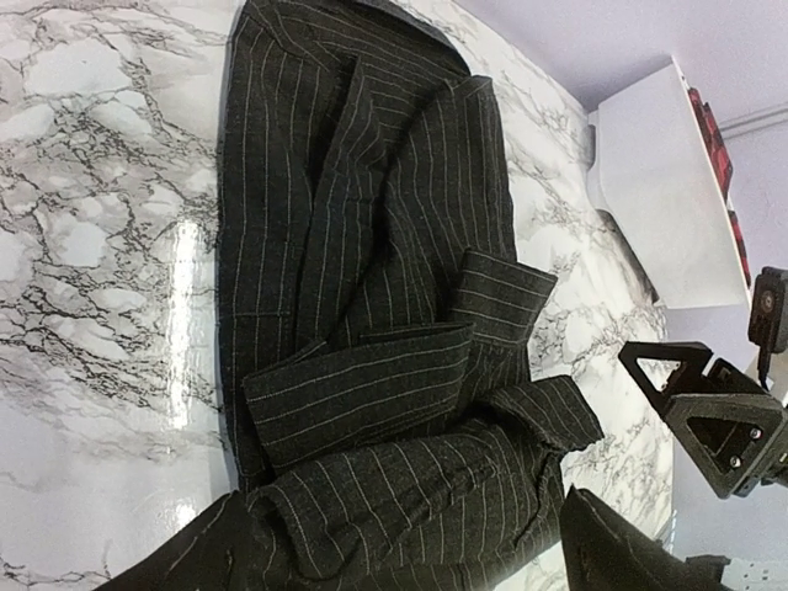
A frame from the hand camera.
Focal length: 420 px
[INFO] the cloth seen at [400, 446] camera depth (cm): 17.5
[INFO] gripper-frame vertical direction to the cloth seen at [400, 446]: down
